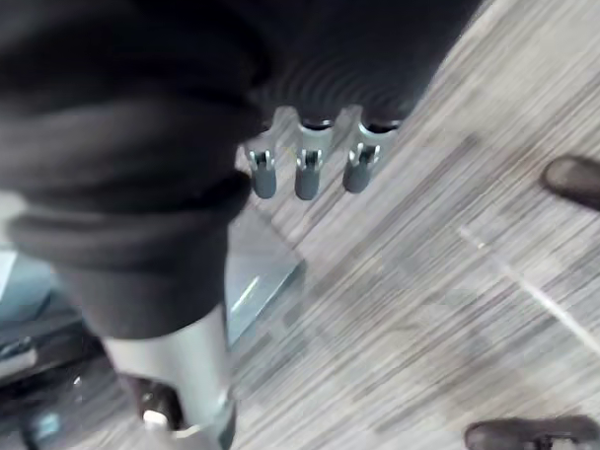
Tell me how far into the scene the spot at (x=433, y=215) sits, measured from the camera. Answer: 21.9 in
How far does the spot at (x=595, y=125) sit from the spot at (x=327, y=181)? Answer: 17.4 in
how far apart the spot at (x=394, y=187) and the spot at (x=454, y=431) Answer: 17.8 in
Next, the distance between the spot at (x=433, y=215) and the spot at (x=308, y=215). Answer: 10.1 in
What's the depth to the spot at (x=568, y=69)? Answer: 19.0 in
Work out how far the spot at (x=454, y=431) is from the camera's viewpoint. Answer: 20.2 in
